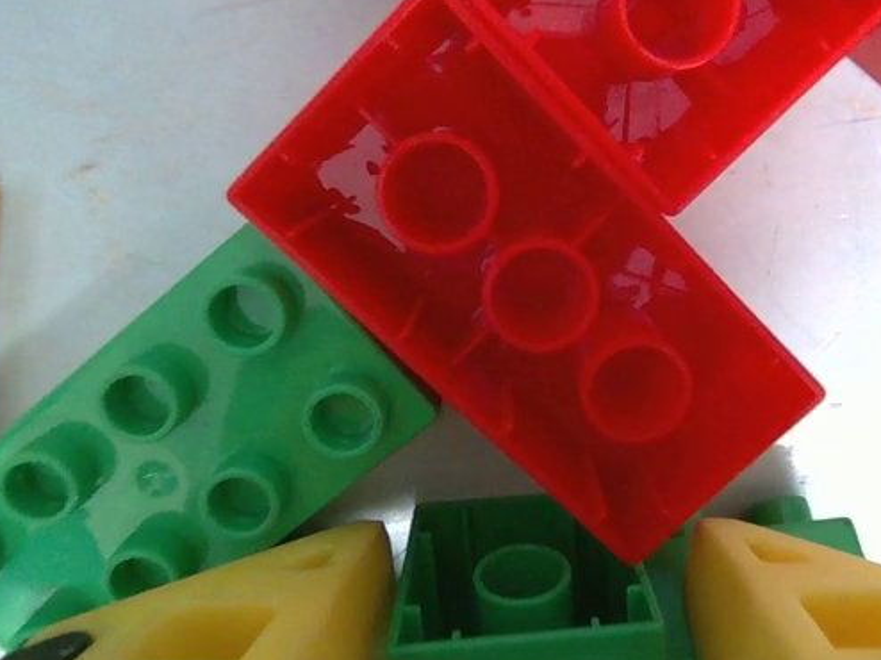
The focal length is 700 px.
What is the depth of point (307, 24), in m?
0.091
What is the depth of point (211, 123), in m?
0.094
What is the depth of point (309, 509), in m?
0.086
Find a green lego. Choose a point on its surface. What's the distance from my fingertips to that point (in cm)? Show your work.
Where the fingertips would meet: at (540, 556), depth: about 9.4 cm
Green lego: at (521, 625), depth: about 8.3 cm
Ahead = object depth - fingertip depth = 8.3 - 9.4 = -1.1 cm
Right of the fingertips: about -0.2 cm
Down from the fingertips: about 0.4 cm
Total distance = sqrt(ahead^2 + right^2 + down^2) = sqrt((-1.1)^2 + (-0.2)^2 + 0.4^2) = 1.2 cm
